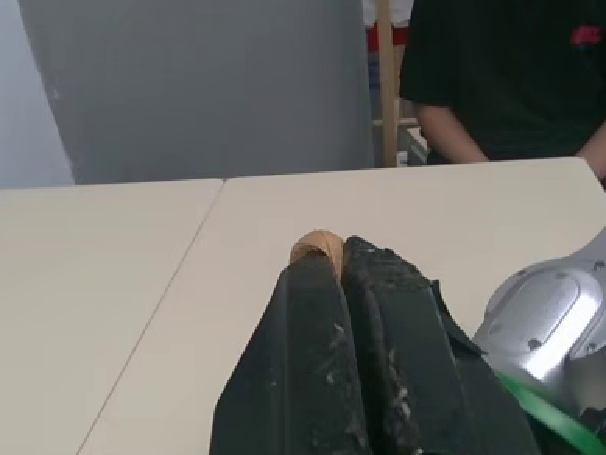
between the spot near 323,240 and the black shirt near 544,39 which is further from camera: The black shirt.
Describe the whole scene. Two black gripper fingers reach over a mostly bare cream tabletop, with a small rounded tan object at their tips. A silvery rounded part and a green strip are at the lower right. Behind the table are a large grey panel and a person in a dark top, whose head is out of view.
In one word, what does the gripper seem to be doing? Grasping
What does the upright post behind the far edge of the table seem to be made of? It seems to be made of light-coloured wood.
